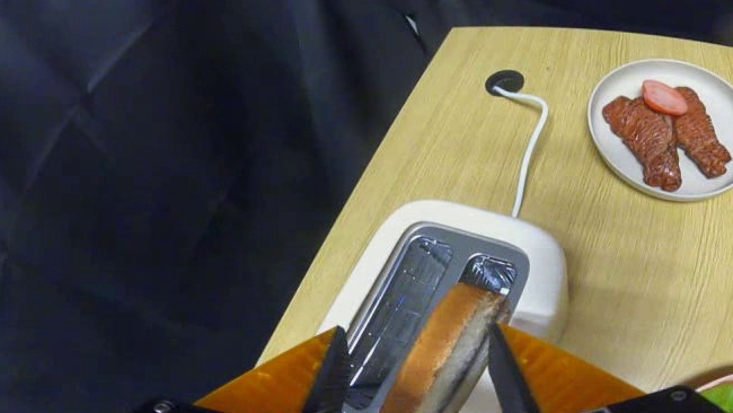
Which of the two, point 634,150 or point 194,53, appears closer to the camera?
point 634,150

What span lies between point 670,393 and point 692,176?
340 millimetres

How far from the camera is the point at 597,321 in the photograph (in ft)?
0.898

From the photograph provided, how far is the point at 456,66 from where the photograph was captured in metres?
0.541

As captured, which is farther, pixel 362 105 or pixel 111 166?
pixel 362 105

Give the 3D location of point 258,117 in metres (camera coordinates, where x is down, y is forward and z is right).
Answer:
(-0.223, 0.791, -0.248)

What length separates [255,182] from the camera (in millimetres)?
827

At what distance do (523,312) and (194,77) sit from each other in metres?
0.727

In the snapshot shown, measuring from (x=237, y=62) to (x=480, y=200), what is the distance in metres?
0.613

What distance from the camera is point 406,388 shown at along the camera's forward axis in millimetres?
124

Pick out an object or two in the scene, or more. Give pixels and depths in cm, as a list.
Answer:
- toaster (538, 273): 16.9 cm
- round plate (726, 113): 25.5 cm
- pink slice (664, 98): 29.1 cm

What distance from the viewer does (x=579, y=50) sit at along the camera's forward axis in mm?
428

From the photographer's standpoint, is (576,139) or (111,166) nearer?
(576,139)

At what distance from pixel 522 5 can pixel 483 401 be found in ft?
2.610

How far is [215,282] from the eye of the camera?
0.798 meters

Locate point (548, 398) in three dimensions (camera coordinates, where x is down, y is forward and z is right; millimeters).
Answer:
(63, 81, 48)

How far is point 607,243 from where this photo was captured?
302 millimetres

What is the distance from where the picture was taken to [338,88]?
0.843 meters
